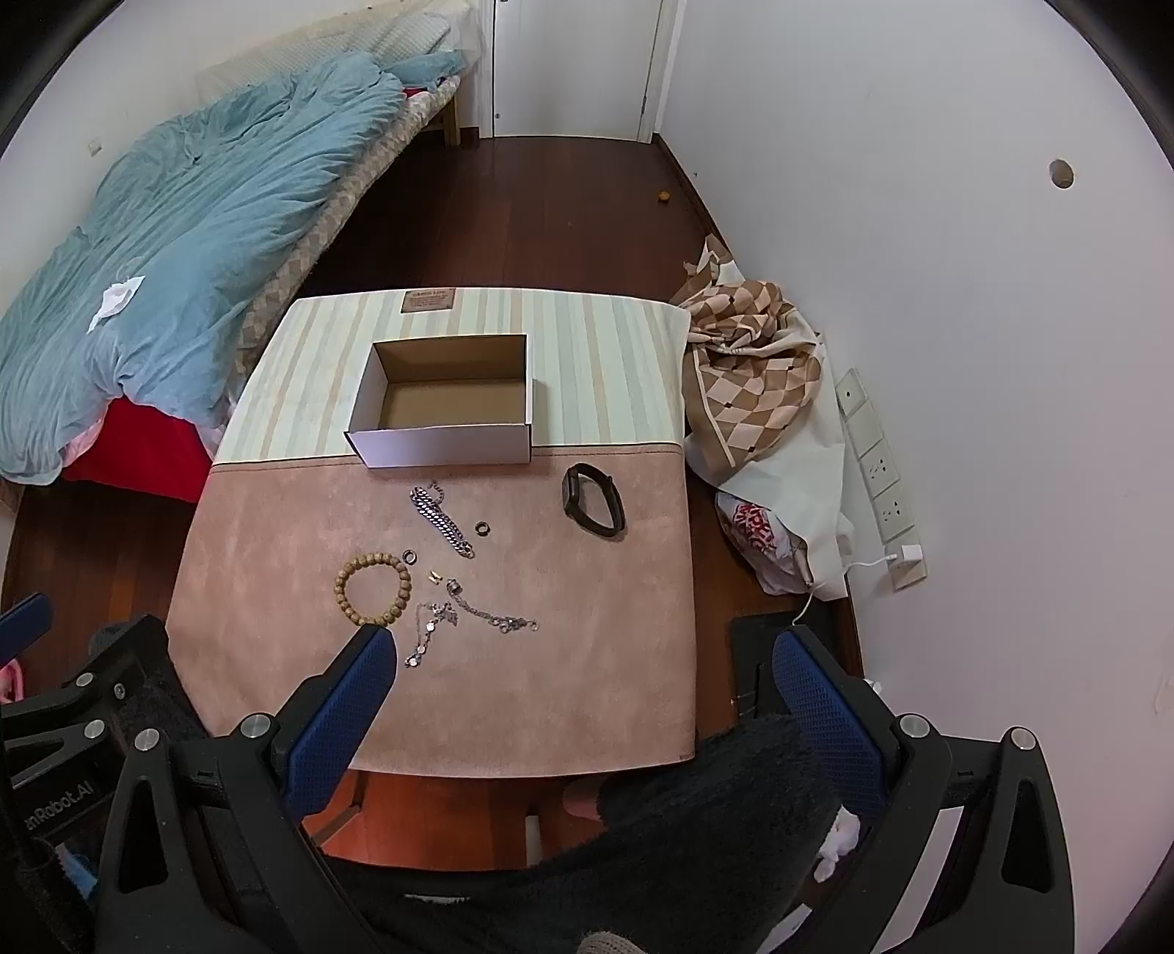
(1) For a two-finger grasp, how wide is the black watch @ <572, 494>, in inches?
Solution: 3.0
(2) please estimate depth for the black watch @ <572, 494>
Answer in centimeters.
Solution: 44.3
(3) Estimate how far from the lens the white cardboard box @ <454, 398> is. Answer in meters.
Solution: 0.490
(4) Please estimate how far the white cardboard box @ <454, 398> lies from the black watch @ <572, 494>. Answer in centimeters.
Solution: 18.0
